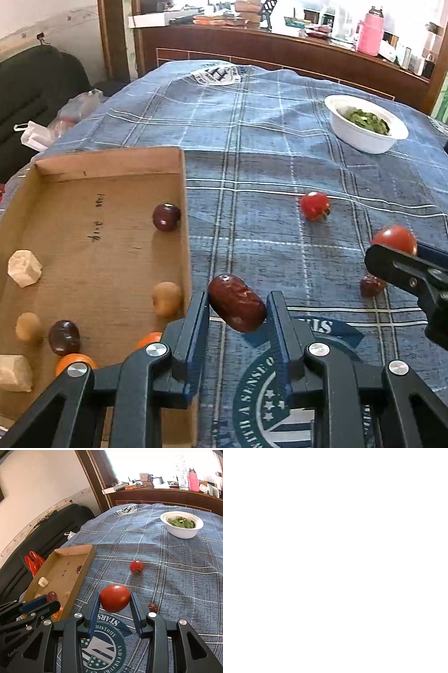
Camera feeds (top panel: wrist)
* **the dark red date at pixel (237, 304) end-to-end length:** 3 centimetres
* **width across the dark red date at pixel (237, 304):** 2 centimetres
